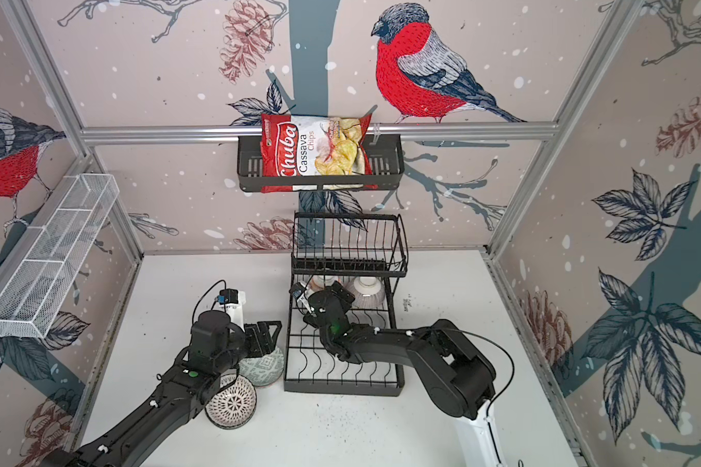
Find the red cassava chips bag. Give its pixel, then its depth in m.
(290, 144), 0.882 m
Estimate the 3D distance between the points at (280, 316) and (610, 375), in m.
0.776
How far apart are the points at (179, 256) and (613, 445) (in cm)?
123.8
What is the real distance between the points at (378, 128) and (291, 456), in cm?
79.5
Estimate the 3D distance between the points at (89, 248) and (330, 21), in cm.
71.1
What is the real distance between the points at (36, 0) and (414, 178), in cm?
96.2
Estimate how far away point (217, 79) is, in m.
0.871
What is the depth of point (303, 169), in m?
0.890
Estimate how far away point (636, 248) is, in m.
0.729
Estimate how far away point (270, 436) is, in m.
0.863
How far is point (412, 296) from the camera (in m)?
1.118
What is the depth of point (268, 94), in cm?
91.0
